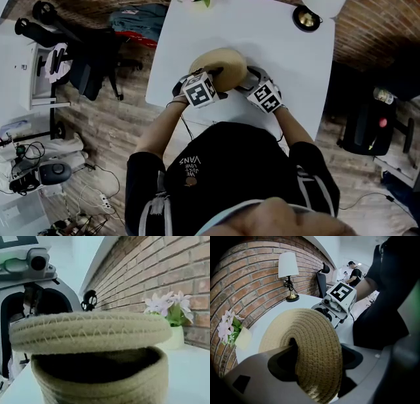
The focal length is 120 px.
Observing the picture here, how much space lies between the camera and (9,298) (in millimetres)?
114

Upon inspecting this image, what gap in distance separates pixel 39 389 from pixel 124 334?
9.59 inches

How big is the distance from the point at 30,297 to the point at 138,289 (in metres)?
0.690

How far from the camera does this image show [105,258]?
1234mm

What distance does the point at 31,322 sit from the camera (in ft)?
0.213

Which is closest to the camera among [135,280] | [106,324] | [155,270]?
[106,324]

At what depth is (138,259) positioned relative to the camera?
713 millimetres

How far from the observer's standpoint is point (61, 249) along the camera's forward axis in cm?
282.8

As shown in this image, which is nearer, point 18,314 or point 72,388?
point 72,388

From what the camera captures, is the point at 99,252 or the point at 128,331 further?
the point at 99,252

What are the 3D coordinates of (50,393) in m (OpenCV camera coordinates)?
(-0.049, 0.063, 0.084)

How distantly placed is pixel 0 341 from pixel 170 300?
0.462 meters

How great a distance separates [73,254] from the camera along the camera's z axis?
9.011ft

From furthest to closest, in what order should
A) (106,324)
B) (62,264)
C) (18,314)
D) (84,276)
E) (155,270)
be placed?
(62,264) → (84,276) → (155,270) → (18,314) → (106,324)

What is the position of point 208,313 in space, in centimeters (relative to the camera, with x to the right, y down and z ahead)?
(35.3, -4.3, 33.7)

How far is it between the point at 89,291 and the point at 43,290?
1.211 meters

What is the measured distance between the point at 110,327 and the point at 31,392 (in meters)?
0.247

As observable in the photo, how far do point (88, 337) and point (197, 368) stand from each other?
0.306m

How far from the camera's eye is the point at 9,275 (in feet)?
0.378

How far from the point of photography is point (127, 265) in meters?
0.841

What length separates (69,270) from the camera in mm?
2878

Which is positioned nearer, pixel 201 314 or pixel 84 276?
pixel 201 314

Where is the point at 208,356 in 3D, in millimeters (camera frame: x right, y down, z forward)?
(320, 90, 280)
